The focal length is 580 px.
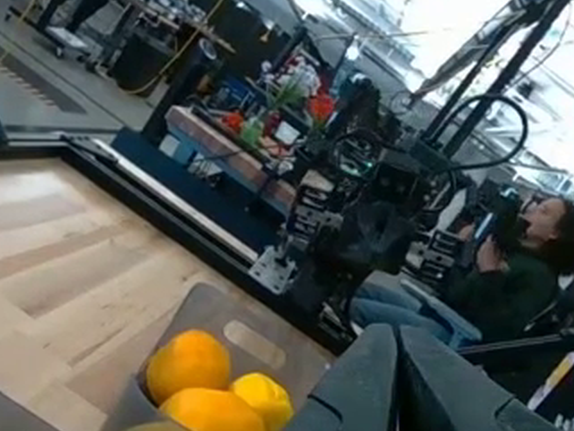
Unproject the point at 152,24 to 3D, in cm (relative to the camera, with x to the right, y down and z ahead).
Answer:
(-117.3, -169.2, 540.6)

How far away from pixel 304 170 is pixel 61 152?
1.259 metres

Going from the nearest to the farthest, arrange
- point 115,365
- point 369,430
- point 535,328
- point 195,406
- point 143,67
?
point 369,430
point 195,406
point 115,365
point 535,328
point 143,67

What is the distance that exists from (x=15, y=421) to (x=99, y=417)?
16.3cm

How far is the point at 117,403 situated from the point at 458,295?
197.8 cm

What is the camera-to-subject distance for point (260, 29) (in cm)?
508.7

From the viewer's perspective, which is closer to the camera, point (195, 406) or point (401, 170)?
point (195, 406)

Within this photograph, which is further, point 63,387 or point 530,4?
point 530,4

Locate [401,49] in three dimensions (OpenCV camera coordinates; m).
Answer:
(0.979, -1.407, 4.934)

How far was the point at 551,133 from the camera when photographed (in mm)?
4714

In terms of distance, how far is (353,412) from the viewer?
0.225 ft

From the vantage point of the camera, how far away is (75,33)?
562.3 centimetres

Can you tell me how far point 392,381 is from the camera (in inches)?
3.06

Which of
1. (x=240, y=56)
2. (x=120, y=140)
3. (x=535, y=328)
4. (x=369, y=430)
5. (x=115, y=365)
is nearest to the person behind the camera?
(x=369, y=430)

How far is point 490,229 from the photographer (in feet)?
6.834

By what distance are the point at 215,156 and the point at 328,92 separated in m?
0.616

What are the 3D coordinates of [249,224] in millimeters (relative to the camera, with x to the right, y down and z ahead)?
(-109, 29, 1774)

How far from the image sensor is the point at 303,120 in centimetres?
225.1

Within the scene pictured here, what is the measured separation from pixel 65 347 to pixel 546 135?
4949 mm

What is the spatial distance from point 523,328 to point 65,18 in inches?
198.42

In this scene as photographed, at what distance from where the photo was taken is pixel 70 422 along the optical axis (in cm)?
37.0

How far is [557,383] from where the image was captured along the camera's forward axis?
743mm

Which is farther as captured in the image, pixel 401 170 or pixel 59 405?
pixel 401 170
